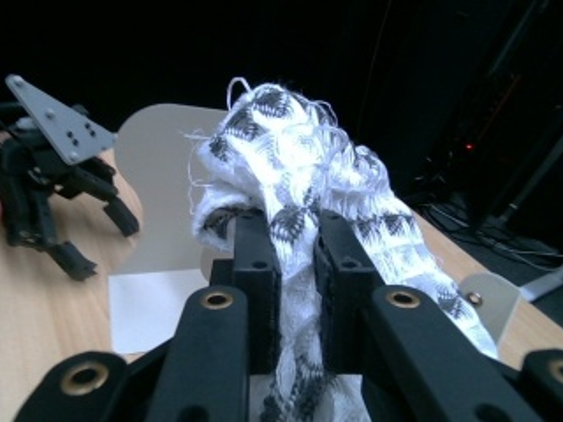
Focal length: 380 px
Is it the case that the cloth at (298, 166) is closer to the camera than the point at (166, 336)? yes
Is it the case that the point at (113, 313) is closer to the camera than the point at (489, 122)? yes
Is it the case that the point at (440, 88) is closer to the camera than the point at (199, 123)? no
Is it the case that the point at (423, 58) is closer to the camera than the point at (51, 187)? no
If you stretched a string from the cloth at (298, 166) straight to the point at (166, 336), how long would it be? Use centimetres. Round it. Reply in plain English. The segment joining the cloth at (298, 166) and the point at (166, 336) has a length of 27 cm.
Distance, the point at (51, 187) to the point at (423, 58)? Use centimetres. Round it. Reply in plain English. The direct distance between the point at (51, 187) and the point at (423, 58) works out to 154 cm.
